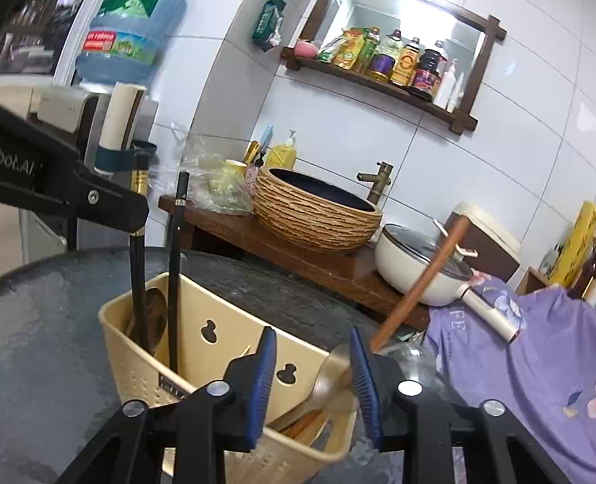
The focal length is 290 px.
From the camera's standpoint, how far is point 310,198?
66.4cm

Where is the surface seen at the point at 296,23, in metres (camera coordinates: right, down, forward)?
(-0.017, -0.890, 0.921)

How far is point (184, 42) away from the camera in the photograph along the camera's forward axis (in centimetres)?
67.8

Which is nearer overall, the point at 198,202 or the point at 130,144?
the point at 130,144

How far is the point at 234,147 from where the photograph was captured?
103.2 centimetres

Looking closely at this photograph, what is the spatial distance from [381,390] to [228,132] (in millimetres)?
1012

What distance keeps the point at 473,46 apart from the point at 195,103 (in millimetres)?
1044

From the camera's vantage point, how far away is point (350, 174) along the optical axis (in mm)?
1046

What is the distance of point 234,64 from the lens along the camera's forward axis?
30.07 inches

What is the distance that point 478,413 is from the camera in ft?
0.195

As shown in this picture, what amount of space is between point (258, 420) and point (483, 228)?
883 millimetres

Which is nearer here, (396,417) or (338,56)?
(396,417)

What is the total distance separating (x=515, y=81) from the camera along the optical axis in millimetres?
753

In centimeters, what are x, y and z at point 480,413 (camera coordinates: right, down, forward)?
(5.2, 4.8, 5.8)

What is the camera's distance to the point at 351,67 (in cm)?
86.6

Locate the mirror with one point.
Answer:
(398, 24)

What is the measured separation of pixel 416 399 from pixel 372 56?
3.541 feet

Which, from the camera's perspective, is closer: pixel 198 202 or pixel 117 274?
pixel 117 274
